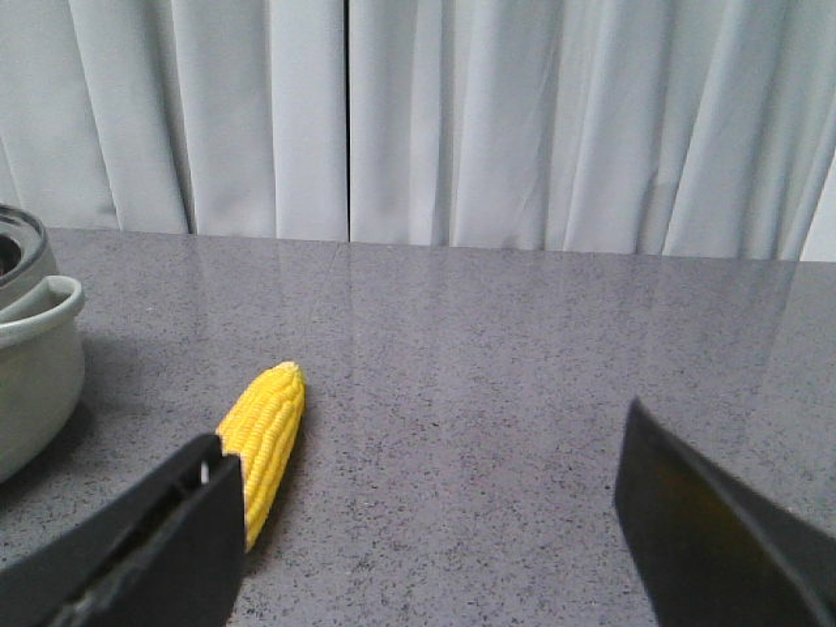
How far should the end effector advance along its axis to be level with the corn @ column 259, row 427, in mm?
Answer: 248 millimetres.
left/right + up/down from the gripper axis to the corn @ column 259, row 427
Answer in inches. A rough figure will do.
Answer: Left by 4 inches, down by 6 inches.
